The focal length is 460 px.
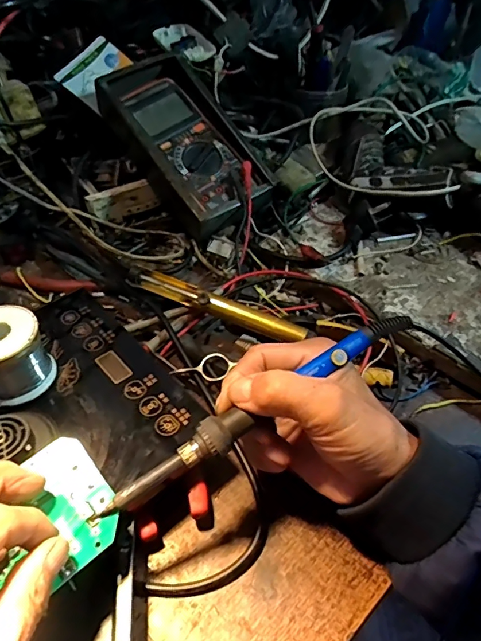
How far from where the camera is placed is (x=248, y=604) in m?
0.284

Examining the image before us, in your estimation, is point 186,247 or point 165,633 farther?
point 186,247

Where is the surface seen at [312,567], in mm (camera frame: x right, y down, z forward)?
(47, 161, 298)

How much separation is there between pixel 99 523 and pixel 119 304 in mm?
257

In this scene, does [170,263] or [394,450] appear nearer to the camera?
[394,450]

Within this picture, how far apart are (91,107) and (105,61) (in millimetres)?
67

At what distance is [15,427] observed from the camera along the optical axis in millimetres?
295

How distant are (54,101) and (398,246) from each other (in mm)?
434

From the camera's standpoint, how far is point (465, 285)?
44.7 cm

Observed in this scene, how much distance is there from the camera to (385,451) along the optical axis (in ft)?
0.832

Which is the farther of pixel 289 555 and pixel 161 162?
pixel 161 162

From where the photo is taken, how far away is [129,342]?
0.372 m

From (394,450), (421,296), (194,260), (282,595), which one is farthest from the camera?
(194,260)

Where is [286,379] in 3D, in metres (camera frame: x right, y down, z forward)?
(0.024, 0.032, 0.246)

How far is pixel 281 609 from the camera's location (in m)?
0.282

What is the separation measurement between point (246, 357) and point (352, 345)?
0.065m

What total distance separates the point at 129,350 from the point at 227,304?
95mm

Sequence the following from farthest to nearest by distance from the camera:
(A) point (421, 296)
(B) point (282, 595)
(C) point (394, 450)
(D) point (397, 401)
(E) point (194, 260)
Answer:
1. (E) point (194, 260)
2. (A) point (421, 296)
3. (D) point (397, 401)
4. (B) point (282, 595)
5. (C) point (394, 450)

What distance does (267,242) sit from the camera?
497 mm

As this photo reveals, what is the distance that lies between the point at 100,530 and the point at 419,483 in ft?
0.586

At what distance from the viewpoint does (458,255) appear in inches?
18.97

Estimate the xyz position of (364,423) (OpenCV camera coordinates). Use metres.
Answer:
(0.067, 0.056, 0.249)

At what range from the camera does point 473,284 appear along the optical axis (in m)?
0.449
